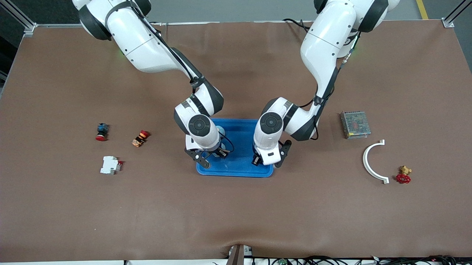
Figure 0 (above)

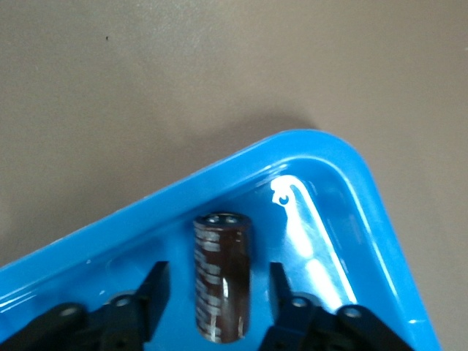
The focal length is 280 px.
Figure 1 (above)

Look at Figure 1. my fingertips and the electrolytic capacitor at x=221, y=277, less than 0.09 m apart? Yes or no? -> Yes.
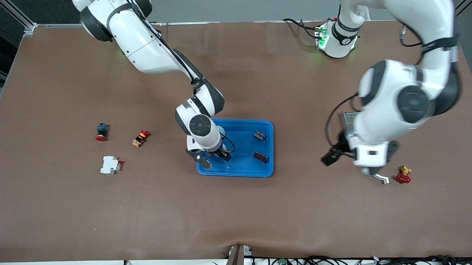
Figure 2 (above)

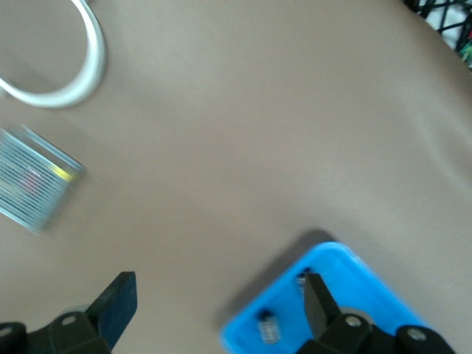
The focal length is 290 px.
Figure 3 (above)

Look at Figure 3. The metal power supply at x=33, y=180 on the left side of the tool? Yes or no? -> Yes.
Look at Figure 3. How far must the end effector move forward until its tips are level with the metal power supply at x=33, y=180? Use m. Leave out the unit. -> 0.248
